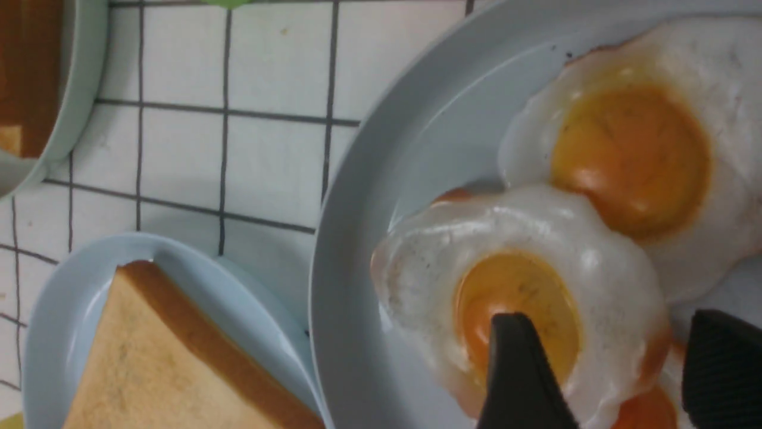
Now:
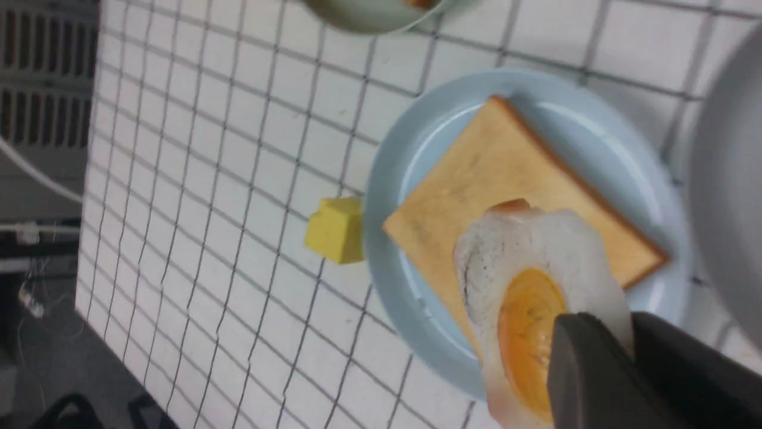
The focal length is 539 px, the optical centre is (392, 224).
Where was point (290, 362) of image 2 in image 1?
out of view
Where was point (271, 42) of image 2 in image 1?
out of view
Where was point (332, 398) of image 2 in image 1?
out of view
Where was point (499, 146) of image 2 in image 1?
[141, 332]
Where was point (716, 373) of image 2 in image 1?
on the gripper
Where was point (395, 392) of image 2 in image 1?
out of view
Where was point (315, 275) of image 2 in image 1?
out of view
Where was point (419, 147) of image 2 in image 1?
[84, 331]
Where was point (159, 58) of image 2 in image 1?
out of view
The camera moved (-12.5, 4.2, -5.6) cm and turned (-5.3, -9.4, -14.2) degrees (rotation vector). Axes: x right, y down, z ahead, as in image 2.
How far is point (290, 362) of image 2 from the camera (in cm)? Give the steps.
In image 1: out of view, so can't triangulate
Estimated depth ≈ 43.1 cm
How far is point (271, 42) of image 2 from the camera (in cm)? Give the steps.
In image 1: out of view, so can't triangulate
Estimated depth ≈ 42.5 cm
